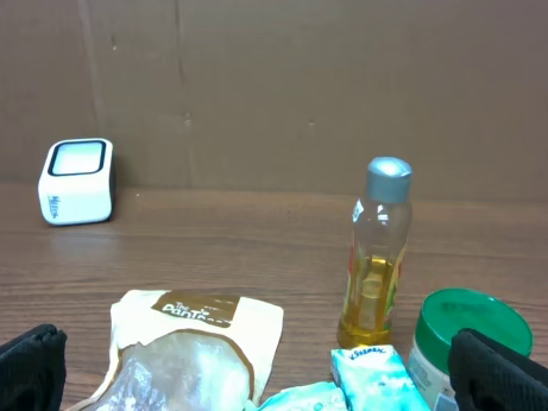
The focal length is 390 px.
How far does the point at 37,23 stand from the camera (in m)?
0.552

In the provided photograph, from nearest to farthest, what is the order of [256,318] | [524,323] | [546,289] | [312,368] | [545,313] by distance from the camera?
[524,323] < [312,368] < [256,318] < [545,313] < [546,289]

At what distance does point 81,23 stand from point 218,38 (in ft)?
0.660

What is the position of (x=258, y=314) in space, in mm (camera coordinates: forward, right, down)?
(355, -14, 100)

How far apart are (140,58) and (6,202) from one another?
1.003ft

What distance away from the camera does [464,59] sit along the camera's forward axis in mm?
532

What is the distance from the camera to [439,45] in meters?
0.527

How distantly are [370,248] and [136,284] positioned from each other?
256 mm

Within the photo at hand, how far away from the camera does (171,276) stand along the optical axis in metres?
0.424

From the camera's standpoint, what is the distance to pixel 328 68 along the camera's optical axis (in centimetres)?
55.0

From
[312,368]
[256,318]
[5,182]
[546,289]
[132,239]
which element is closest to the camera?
[312,368]

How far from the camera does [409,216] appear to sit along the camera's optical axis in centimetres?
28.6

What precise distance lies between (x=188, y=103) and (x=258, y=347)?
1.311 ft

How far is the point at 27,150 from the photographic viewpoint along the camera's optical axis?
25.38 inches

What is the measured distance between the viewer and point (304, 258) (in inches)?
18.11

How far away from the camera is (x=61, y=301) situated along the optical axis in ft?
1.250

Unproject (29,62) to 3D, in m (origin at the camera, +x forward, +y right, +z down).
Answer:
(0.579, -0.377, -0.220)

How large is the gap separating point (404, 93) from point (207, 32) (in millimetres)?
294

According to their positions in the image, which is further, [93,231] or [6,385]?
[93,231]

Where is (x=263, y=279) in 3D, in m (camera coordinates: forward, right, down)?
(0.420, -0.012, 0.081)

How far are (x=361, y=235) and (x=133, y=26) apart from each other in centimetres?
46.2

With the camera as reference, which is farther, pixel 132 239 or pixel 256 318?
pixel 132 239

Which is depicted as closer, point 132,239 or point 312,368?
point 312,368
